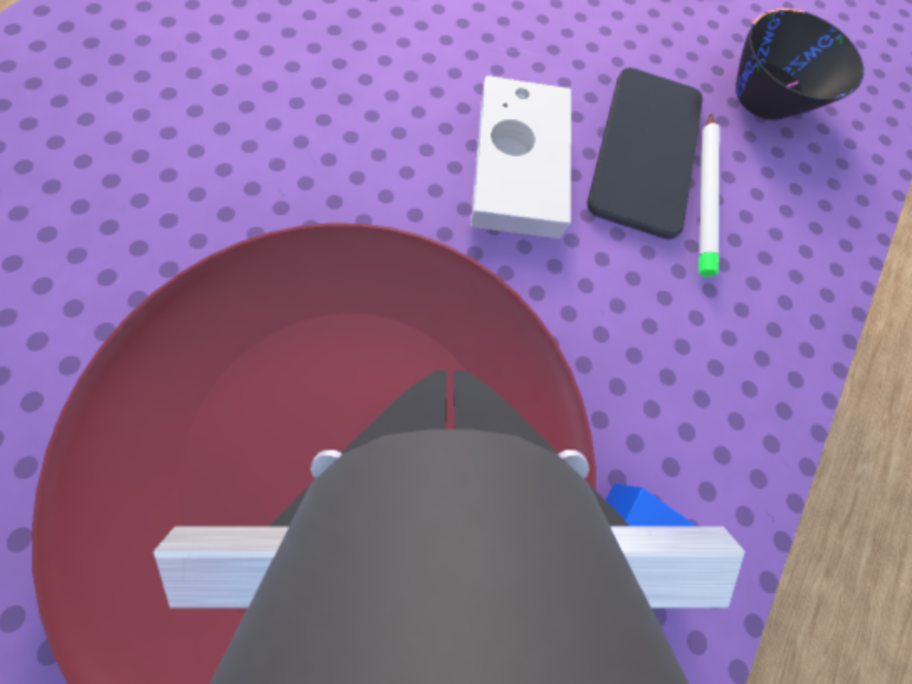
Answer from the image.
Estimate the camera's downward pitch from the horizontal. ~73°
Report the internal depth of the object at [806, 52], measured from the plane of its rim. ~3.2 centimeters
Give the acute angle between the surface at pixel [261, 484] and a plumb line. ~90°
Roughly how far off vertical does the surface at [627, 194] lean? ~90°
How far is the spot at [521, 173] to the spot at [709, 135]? ~16.5 centimeters
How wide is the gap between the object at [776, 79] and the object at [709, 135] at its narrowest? ~3.1 centimeters
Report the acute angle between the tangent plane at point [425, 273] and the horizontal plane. ~29°
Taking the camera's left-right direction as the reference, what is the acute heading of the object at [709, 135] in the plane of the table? ~78°
